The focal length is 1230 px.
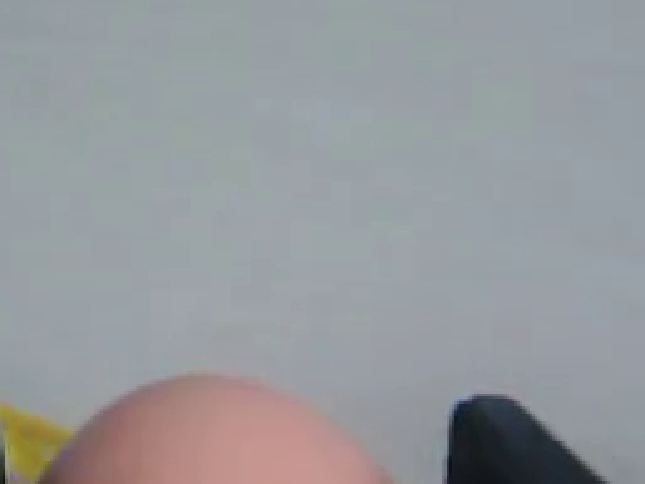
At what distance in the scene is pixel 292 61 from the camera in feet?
1.33

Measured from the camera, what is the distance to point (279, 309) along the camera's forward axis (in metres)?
0.33

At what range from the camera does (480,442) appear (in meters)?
0.11

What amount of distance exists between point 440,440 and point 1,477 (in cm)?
18.4

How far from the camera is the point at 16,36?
1.545 feet

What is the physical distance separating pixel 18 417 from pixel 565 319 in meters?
0.13

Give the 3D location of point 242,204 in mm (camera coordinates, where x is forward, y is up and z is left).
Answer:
(364, 11, 24)

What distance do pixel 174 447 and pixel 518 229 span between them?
22.3cm

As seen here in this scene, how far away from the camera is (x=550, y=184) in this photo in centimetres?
33.3

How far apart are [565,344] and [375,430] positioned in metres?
0.05

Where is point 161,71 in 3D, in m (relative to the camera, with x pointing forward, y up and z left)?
(0.425, 0.059, 0.056)

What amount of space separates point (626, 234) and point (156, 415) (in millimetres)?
218

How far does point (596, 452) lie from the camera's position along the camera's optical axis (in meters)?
0.27

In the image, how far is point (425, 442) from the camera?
28.8cm

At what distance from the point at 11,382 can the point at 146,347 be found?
0.04 metres

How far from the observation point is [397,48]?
393 millimetres

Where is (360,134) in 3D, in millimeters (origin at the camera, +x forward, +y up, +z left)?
(370, 32, -11)

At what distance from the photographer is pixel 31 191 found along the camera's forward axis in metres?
0.40
